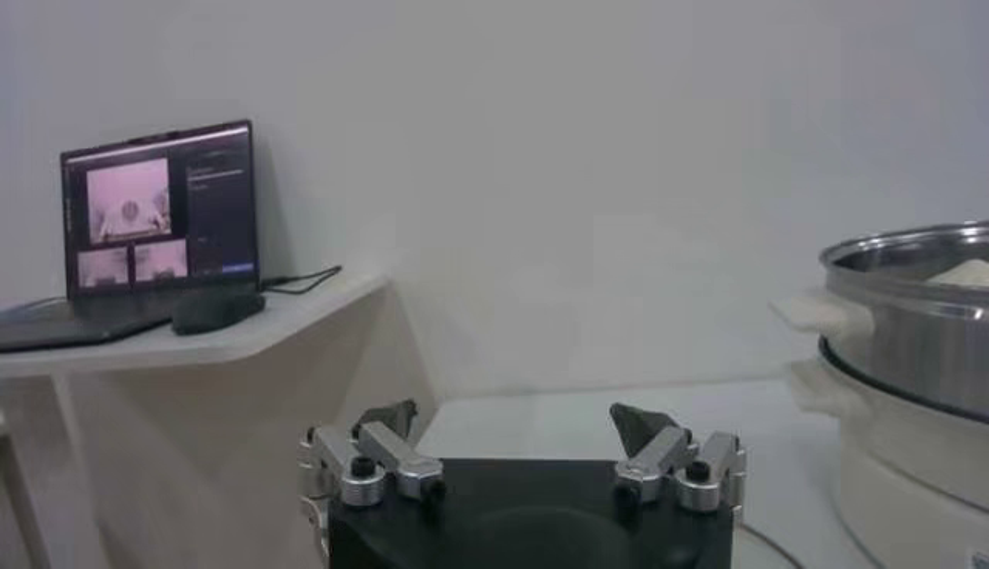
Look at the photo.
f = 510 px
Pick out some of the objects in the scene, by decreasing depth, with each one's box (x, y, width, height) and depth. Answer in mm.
- black laptop: [0, 121, 260, 230]; 793 mm
- black computer mouse: [172, 289, 94, 47]; 514 mm
- white electric steamer pot: [773, 223, 216, 346]; 309 mm

